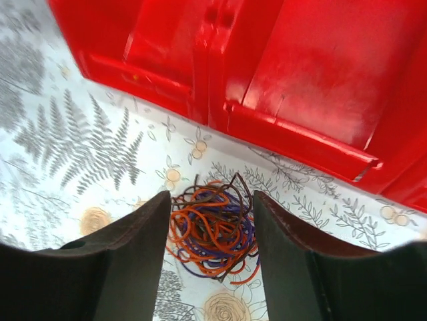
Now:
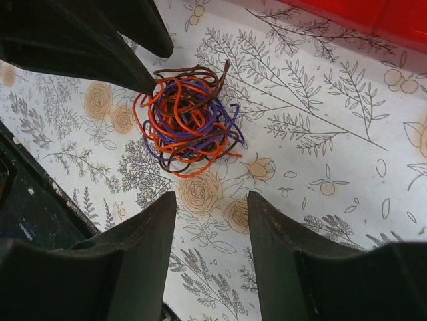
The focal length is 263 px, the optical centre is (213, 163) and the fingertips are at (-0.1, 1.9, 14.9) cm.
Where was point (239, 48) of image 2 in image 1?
[248, 183]
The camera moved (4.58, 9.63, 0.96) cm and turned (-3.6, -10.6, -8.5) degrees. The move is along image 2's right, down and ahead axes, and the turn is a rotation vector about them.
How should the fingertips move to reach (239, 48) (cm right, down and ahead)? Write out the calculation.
Same point in image 1: (248, 183)
Lens distortion: small
Without the rotation = (248, 183) rotated by (3.6, 10.6, 8.5) degrees = (297, 176)
Disparity in y = 176 - 48 = 128 px
Pixels from centre = 176 - 163 = 13 px
Depth = (focal length * move down - pixels from centre * move ahead) / disparity = (263 * 9.63 - 13 * 0.96) / 128 = (2532.69 - 12.48) / 128 = 2520.21 / 128 = 19.7 cm
Right of the camera = (x - centre x) * depth / focal length = (239 - 213) * 19.7 / 263 = 1.9 cm
Down from the camera = (y - centre y) * depth / focal length = (48 - 163) * 19.7 / 263 = -8.6 cm
From the fingertips = (right, down, depth) - fingertips = (1.9, -8.6, 19.7) - (-0.1, 1.9, 14.9) = (2.0, -10.5, 4.8) cm
If I closed now, would that point be between the fingertips? no
